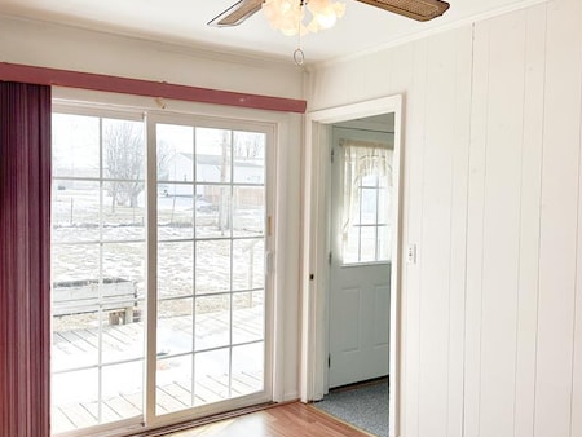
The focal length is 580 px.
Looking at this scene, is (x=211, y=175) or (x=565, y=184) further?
(x=211, y=175)

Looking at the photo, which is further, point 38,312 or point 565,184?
point 38,312

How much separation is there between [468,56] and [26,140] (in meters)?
2.31

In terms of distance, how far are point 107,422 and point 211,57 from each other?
7.57 feet

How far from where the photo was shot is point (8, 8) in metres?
2.89

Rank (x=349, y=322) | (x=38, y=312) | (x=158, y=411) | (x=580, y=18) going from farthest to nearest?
(x=349, y=322) → (x=158, y=411) → (x=38, y=312) → (x=580, y=18)

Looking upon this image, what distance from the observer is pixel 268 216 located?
399cm

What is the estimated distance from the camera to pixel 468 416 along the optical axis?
9.82 ft

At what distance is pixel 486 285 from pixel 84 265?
7.20ft

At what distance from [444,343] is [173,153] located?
1.94 meters

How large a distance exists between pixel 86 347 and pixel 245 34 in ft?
6.59

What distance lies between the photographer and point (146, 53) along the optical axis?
3.44 m

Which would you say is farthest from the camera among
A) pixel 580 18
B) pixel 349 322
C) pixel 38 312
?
pixel 349 322

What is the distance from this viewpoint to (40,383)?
306 cm

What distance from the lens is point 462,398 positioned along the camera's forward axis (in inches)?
119

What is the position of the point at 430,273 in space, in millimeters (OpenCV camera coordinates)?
(770, 305, 3209)

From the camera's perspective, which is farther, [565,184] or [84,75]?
[84,75]

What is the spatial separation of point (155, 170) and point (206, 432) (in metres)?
1.63

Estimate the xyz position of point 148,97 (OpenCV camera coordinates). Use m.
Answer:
(-0.84, -0.71, 3.42)

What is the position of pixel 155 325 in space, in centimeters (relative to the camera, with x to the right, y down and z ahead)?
(-83, 65, 355)

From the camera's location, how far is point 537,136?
269 centimetres

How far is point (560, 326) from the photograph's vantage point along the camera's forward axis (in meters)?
2.60

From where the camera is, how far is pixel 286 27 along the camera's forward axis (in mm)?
1793
